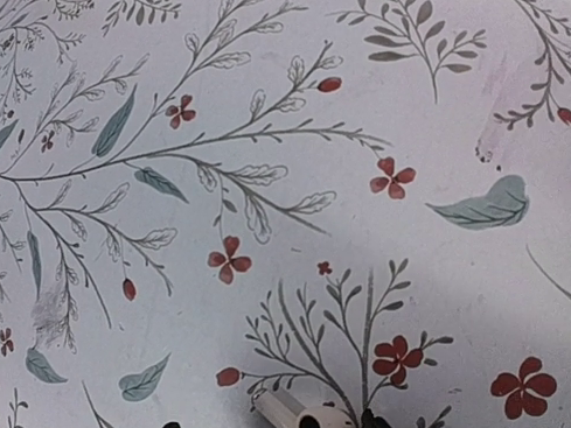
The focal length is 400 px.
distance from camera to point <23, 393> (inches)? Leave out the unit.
5.6
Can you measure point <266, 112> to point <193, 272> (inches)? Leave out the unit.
2.3
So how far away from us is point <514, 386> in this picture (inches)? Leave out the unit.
3.3
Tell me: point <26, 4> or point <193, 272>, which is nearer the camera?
point <193, 272>
